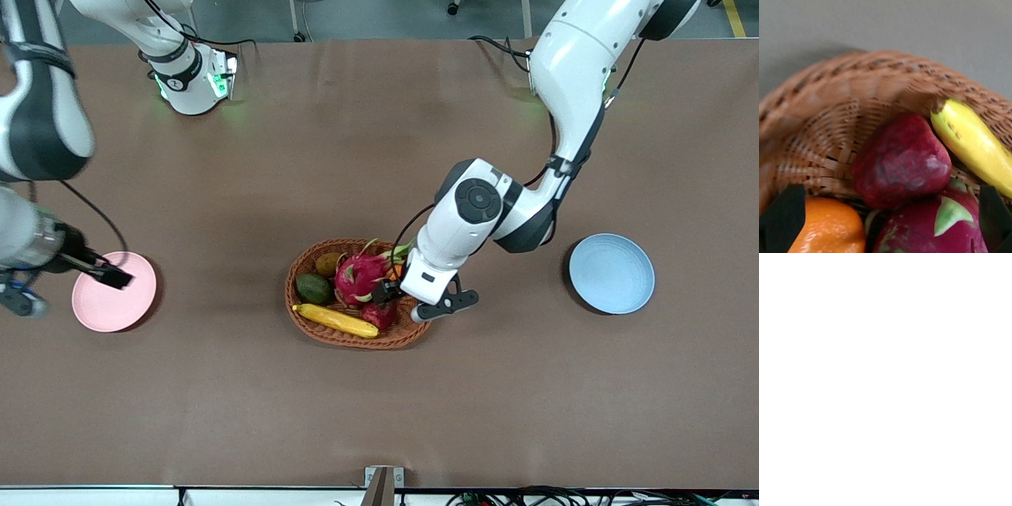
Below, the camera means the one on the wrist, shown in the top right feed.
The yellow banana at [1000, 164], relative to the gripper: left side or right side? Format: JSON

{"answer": "right"}

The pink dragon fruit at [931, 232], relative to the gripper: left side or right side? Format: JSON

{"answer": "right"}

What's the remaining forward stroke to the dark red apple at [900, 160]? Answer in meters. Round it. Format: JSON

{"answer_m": 0.06}

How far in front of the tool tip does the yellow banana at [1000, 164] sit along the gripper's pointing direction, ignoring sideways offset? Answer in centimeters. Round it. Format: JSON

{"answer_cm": 9}

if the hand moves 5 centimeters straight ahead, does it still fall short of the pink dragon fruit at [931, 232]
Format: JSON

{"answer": false}

